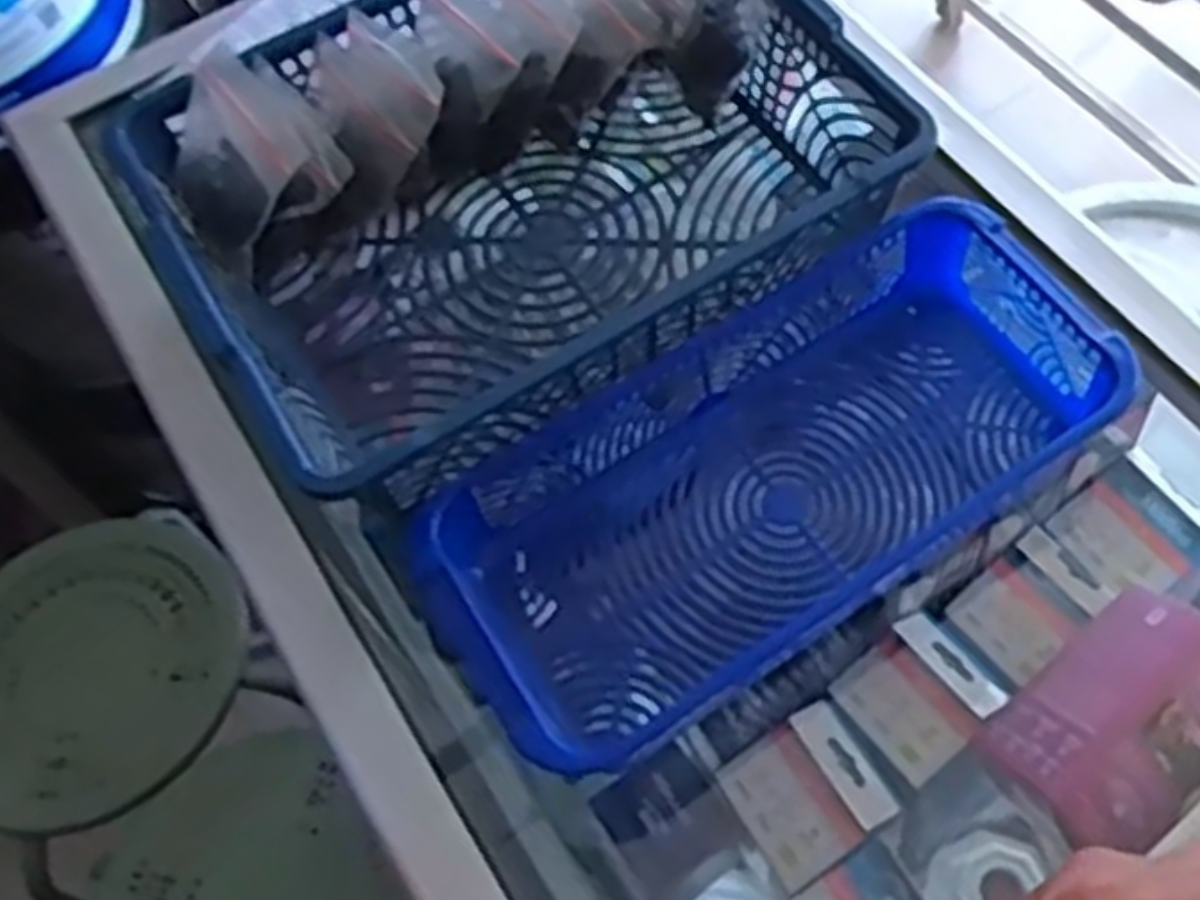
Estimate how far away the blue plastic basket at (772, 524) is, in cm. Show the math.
Endpoints: (467, 676), (1073, 297)
Physical size ≈ 28.4 cm
Apparent size = √((1073 - 467)² + (676 - 297)²) = 715 px
Focal length ≈ 1300 px
Depth = focal length × physical size / apparent size = 1300 × 28.4 / 715 = 51.6 cm
